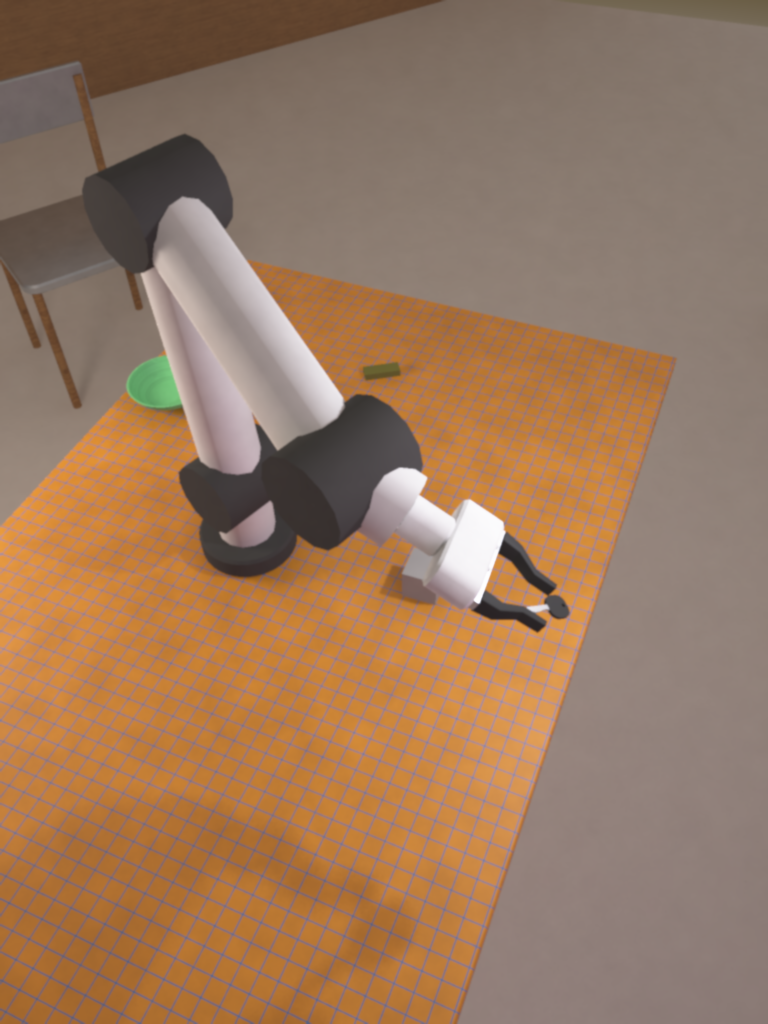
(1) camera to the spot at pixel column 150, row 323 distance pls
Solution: The depth is 3.20 m.
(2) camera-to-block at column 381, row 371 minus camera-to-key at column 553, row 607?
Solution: 0.67 m.
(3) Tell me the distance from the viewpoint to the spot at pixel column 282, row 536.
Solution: 1.28 m from the camera.
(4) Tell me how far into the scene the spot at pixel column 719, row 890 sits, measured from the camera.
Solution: 1.86 m, roughly.
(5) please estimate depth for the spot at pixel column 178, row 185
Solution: I'd estimate 0.91 m.
